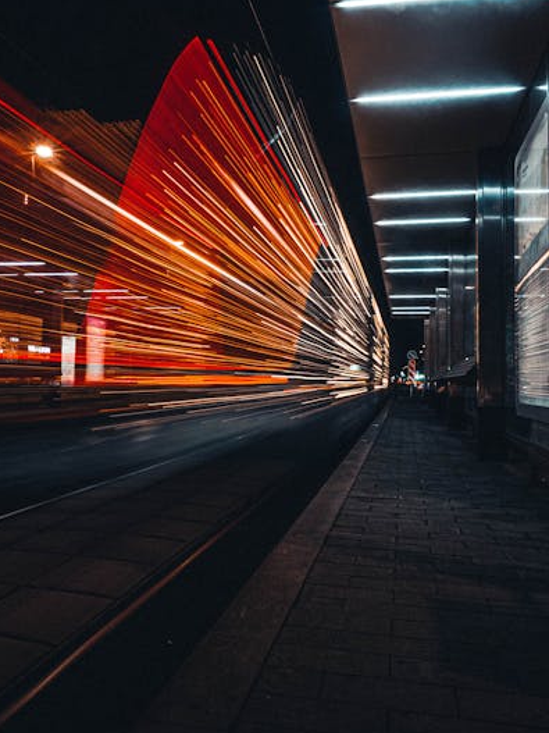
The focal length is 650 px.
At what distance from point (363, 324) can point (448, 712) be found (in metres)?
25.7

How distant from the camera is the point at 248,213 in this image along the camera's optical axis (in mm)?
11834

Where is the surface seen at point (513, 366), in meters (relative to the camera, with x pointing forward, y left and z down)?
(10.18, -3.66, -0.01)

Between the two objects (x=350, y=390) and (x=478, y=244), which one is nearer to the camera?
(x=478, y=244)

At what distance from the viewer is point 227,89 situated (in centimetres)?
858

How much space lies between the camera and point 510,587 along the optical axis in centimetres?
421

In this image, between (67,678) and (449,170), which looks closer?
(67,678)

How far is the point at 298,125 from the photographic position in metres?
10.8

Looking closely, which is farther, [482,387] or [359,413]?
[359,413]

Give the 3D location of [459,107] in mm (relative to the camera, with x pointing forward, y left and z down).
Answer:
(9410, -2675, -3748)

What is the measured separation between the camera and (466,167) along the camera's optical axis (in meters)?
12.1

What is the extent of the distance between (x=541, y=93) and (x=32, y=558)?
7.54m

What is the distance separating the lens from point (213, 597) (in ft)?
13.6

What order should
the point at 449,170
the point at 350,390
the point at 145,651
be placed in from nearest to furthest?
the point at 145,651
the point at 449,170
the point at 350,390

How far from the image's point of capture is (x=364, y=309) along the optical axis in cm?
2747

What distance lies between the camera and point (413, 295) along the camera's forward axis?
3228 centimetres

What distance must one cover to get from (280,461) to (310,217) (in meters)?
6.64

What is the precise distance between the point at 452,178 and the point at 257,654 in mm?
11458

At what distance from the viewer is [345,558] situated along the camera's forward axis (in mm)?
4838

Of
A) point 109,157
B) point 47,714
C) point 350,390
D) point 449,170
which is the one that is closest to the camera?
point 47,714

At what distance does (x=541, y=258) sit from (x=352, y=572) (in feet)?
14.9

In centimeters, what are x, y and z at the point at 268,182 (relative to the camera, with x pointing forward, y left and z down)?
(1154, 10, -328)

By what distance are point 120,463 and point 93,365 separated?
1.89 meters
